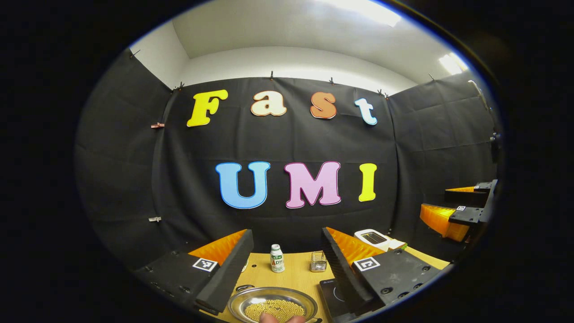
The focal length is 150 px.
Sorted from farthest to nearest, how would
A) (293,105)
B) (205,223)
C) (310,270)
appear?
(293,105) → (205,223) → (310,270)

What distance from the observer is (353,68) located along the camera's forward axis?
968 millimetres

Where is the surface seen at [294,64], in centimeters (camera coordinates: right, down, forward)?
(7.3, -97.4, 95.4)

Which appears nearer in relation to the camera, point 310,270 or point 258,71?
point 310,270

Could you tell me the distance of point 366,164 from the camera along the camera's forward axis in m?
0.88

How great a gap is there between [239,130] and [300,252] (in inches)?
39.39

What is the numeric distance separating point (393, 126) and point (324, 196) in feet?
2.91

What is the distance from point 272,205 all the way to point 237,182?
0.854 feet

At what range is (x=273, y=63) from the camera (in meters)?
0.94

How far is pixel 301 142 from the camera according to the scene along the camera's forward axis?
0.87m

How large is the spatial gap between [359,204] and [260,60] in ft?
5.01

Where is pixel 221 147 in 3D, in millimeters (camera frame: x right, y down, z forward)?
(-408, -116, 830)

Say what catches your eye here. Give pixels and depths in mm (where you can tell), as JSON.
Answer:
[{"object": "small bottle", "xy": [277, 258], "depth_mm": 502}, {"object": "tabletop", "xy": [291, 273]}]

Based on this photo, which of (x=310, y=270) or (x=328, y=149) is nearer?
(x=310, y=270)

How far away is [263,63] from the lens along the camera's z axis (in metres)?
0.93

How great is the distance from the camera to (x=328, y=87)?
92.7 cm

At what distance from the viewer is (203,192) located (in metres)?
0.77

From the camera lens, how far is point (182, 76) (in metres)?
0.90
